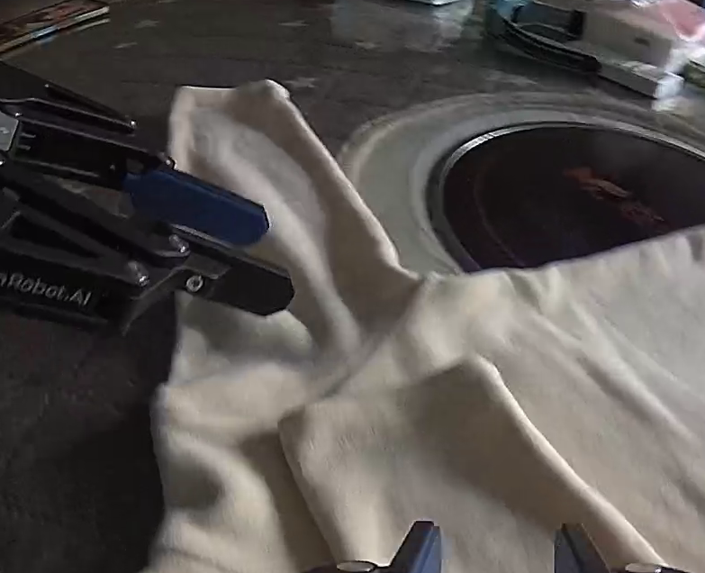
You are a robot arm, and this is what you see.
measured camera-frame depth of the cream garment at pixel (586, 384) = 9.3 in
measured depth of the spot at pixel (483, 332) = 10.0 in
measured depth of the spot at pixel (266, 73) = 18.8 in
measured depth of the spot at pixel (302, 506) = 7.6 in
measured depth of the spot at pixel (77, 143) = 9.0 in
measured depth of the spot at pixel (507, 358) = 9.7 in
